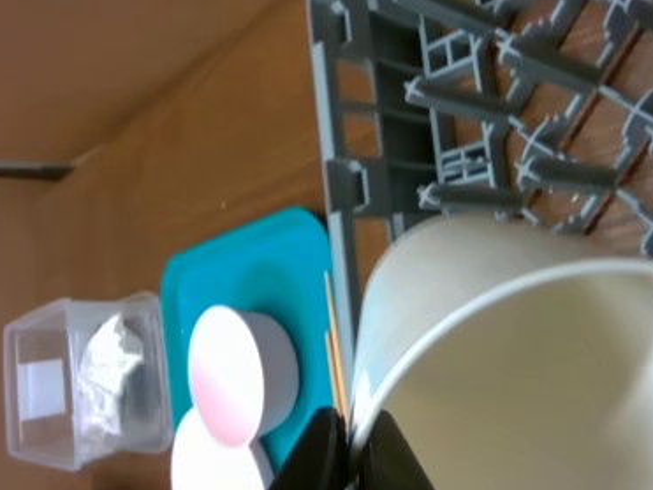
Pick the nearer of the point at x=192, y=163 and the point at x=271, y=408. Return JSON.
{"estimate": "point at x=271, y=408"}
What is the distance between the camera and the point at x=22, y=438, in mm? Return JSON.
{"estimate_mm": 841}
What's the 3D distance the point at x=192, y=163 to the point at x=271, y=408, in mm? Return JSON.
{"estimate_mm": 301}
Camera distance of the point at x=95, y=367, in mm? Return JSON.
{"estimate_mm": 713}
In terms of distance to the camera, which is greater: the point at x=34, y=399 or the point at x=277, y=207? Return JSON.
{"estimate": "point at x=34, y=399"}
